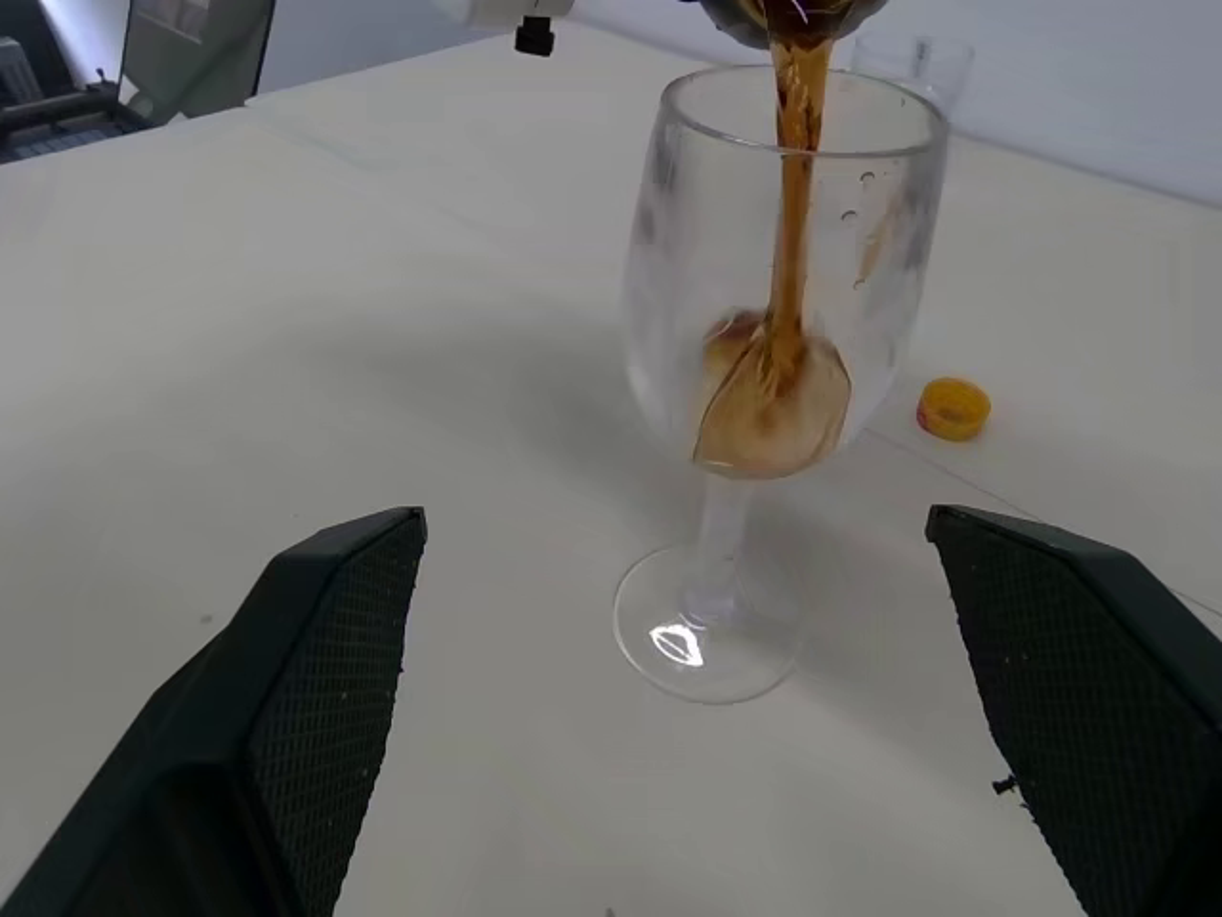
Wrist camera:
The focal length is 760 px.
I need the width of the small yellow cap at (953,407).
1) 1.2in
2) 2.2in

1)

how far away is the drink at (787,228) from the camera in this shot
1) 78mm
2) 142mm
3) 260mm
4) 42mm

2)

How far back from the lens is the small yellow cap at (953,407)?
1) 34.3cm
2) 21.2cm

1)

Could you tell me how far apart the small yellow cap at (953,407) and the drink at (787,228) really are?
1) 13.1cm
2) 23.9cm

2)

